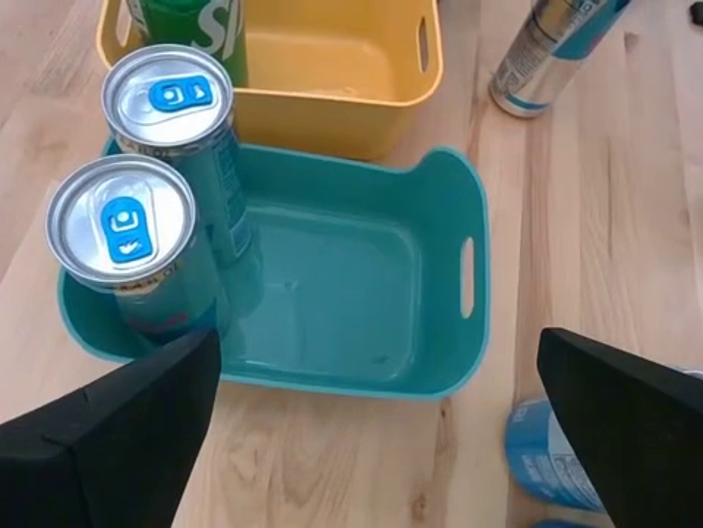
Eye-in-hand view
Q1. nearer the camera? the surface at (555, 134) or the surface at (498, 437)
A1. the surface at (498, 437)

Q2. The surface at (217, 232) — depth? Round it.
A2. 10 inches

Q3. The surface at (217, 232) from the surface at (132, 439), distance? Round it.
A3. 8 inches

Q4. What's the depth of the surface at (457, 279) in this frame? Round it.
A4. 11 inches

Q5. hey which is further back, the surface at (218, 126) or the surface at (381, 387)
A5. the surface at (381, 387)

